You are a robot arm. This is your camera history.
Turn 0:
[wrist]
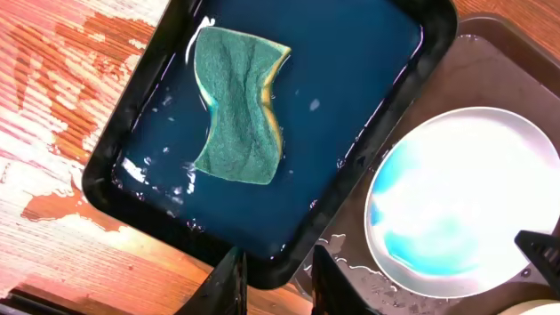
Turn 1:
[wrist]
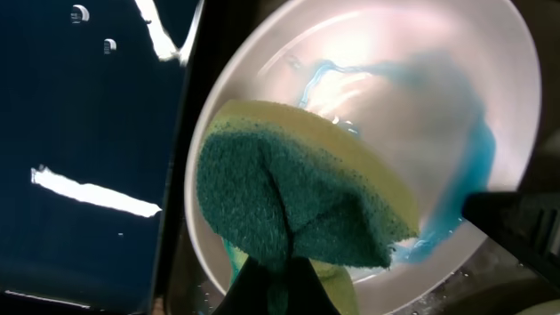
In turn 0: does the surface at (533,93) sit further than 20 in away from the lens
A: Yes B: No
B: No
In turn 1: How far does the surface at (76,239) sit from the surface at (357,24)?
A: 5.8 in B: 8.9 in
B: 8.9 in
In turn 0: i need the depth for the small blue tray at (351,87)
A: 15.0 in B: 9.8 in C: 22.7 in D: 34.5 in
B: 9.8 in
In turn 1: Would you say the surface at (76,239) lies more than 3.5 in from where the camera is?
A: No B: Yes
B: Yes
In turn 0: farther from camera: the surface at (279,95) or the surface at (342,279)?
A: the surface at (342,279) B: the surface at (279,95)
B: the surface at (279,95)
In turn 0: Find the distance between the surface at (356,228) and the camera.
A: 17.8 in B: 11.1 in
B: 11.1 in
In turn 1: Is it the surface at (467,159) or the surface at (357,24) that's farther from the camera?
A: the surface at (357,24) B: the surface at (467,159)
B: the surface at (467,159)
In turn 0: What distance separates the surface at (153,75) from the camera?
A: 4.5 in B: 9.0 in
B: 9.0 in
